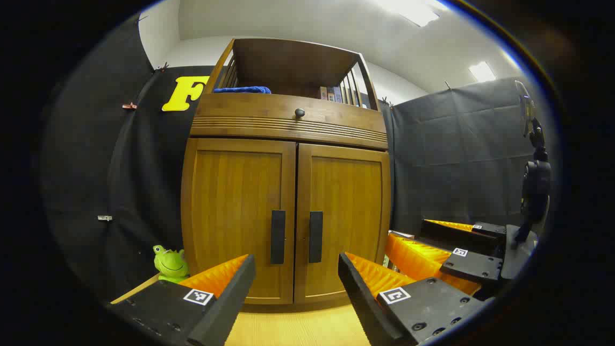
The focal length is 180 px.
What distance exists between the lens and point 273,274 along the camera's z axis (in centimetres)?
36.5

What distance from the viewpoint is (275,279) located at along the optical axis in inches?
14.37

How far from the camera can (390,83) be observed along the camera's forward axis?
4.721 ft

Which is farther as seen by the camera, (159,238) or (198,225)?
(159,238)

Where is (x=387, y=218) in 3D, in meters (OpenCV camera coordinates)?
(0.238, 0.148, 0.451)

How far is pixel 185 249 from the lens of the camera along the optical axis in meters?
0.31

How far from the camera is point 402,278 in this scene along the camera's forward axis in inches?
3.30

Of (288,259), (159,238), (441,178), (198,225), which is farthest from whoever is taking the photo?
(441,178)

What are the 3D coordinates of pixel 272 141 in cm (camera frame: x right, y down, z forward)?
(-8.5, -8.7, 40.7)

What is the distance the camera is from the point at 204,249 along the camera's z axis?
0.33m

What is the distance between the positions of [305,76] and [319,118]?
0.55 m

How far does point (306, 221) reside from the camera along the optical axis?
39.8 centimetres

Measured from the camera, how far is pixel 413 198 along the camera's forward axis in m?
1.09

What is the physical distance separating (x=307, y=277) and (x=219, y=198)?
0.33 m

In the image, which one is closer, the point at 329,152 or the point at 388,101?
the point at 329,152

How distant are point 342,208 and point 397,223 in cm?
99.5

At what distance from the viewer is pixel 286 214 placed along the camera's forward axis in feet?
1.29

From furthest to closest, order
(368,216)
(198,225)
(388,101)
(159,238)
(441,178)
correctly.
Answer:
(388,101) → (441,178) → (159,238) → (368,216) → (198,225)

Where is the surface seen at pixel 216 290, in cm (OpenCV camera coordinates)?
(-5.5, 8.4, 7.2)

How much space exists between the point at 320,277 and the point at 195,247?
346mm

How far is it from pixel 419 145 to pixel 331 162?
1058mm

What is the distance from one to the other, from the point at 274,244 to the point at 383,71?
2.06 metres

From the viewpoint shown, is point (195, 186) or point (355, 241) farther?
point (355, 241)
